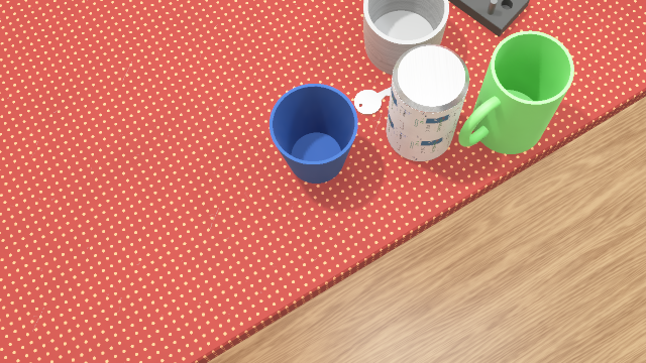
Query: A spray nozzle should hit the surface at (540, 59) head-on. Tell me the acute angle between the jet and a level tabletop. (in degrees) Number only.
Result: 0
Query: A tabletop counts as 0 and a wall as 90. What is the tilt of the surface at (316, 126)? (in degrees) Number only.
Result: 81
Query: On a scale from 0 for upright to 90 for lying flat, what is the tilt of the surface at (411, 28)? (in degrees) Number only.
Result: 90
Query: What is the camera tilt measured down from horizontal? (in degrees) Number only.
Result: 70
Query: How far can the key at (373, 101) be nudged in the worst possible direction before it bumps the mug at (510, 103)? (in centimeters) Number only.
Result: 7
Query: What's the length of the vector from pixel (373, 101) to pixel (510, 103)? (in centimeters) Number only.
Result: 16
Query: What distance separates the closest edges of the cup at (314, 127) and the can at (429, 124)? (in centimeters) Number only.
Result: 3
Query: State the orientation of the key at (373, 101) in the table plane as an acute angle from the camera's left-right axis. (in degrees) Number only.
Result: 36
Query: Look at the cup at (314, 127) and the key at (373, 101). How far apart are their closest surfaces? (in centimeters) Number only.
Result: 4
